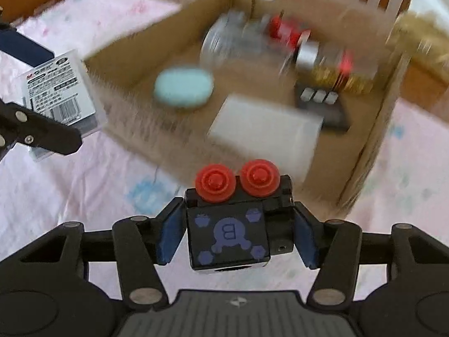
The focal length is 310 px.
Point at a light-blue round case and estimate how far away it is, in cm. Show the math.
Location: (184, 87)
Endpoints: (154, 87), (213, 87)
Size in pixels = 213 - 154 = 59 px
True size ≈ 5.8 cm
Distance = focal length * true size / size in pixels = 310 * 5.8 / 59 = 30.5 cm
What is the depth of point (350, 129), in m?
0.305
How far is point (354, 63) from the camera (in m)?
0.316
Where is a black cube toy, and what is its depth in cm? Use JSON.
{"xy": [230, 234], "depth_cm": 11.9}
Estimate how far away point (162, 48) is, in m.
0.334
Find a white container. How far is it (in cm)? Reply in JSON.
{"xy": [265, 126], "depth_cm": 23.9}
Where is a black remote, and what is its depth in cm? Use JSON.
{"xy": [321, 103], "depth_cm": 30.7}
